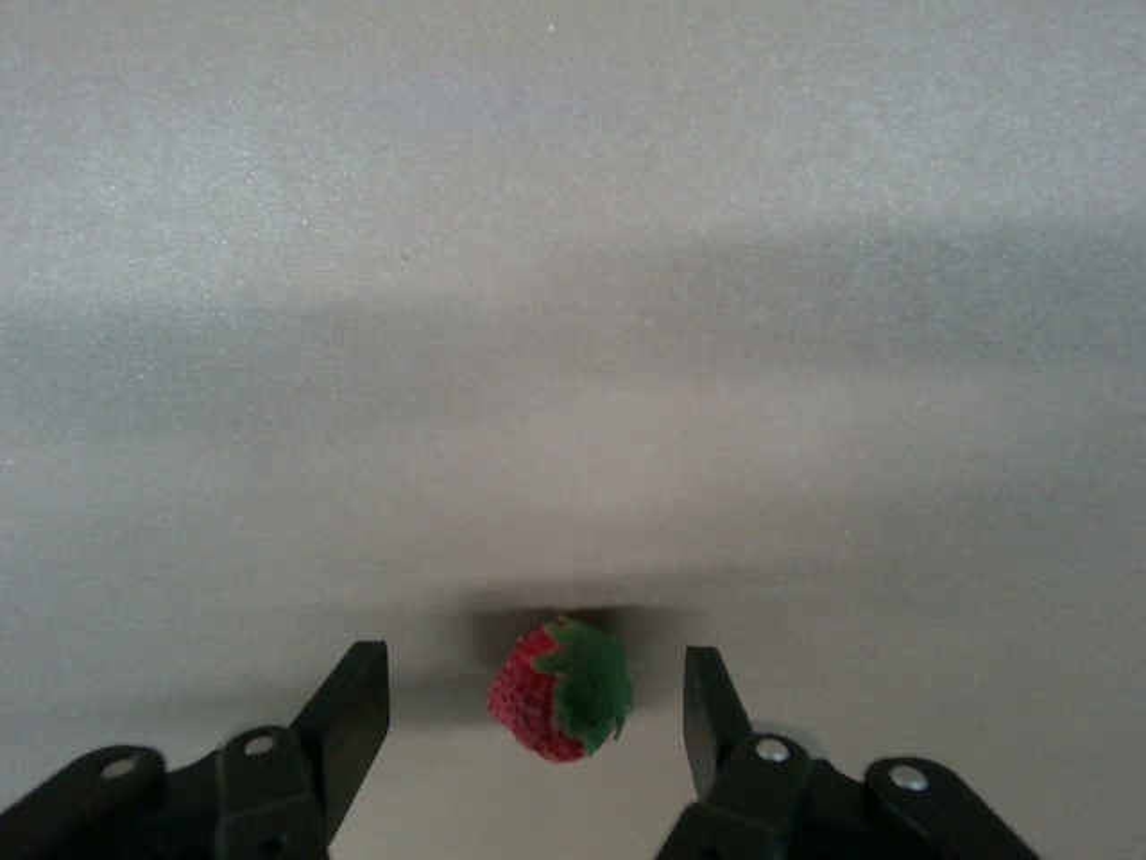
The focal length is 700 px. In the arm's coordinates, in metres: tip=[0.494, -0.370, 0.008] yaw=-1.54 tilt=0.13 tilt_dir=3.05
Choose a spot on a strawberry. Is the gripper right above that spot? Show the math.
Strawberry: at (563, 688)
Spot straight below the gripper: (535, 700)
Offset right in the picture ~ 0.007 m
Offset up in the picture ~ 0.009 m
Picture right, in the arm's axes = (cos(yaw), sin(yaw)) = (cos(-1.54), sin(-1.54)) = (0.031, -1.000)
Picture up, in the arm's axes = (-sin(yaw), cos(yaw)) = (1.000, 0.031)
Move = offset right * picture right + offset up * picture up = 0.007 * (0.031, -1.000) + 0.009 * (1.000, 0.031) = (0.009, -0.007) m
New position = tip + move = (0.494, -0.370) + (0.009, -0.007) = (0.503, -0.377) m
Distance to move = sqrt(0.009**2 + (-0.007)**2) = 0.011 m
Lined up (within 0.02 m)? 0.011 < 0.02, so yes
